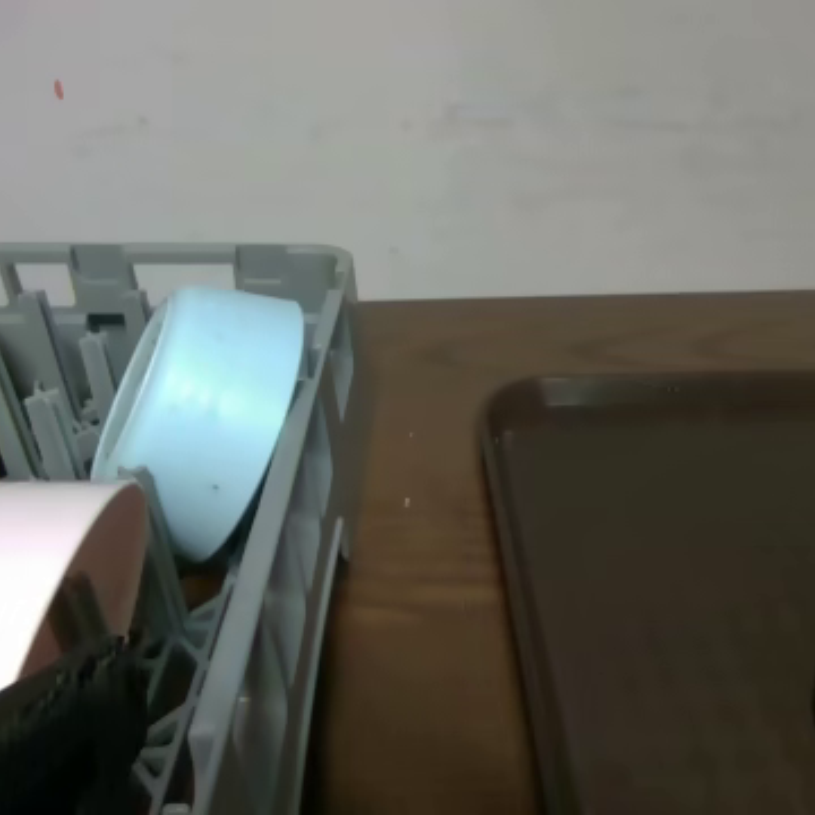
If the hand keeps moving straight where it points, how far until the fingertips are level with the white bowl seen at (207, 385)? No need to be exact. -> approx. 0.17m
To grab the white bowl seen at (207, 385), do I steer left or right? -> left
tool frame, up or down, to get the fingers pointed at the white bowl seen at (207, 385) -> down
